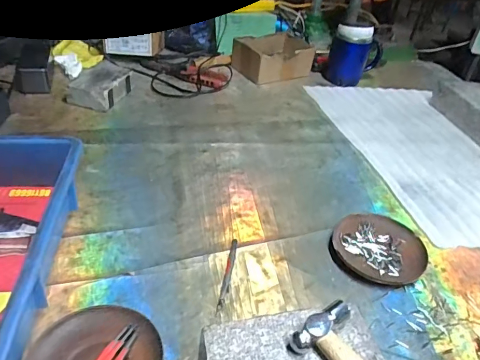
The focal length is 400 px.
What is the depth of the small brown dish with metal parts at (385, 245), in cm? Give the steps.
Edge pixels: (334, 227), (424, 272)
Actual span across the view ≈ 12.9 cm
Span in pixels = √((424 - 334)² + (272 - 227)²) = 101 px
Distance = focal length × actual span / span in pixels = 400 × 12.9 / 101 = 51.1 cm
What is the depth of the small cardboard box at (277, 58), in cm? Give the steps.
Edge pixels: (231, 63), (315, 53)
Actual span across the view ≈ 19.8 cm
Span in pixels = √((315 - 231)² + (63 - 53)²) = 85 px
Distance = focal length × actual span / span in pixels = 400 × 19.8 / 85 = 93.2 cm
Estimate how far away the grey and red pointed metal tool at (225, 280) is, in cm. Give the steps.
Edge pixels: (236, 239), (219, 310)
Actual span across the view ≈ 8.5 cm
Span in pixels = √((236 - 219)² + (310 - 239)²) = 73 px
Distance = focal length × actual span / span in pixels = 400 × 8.5 / 73 = 46.6 cm
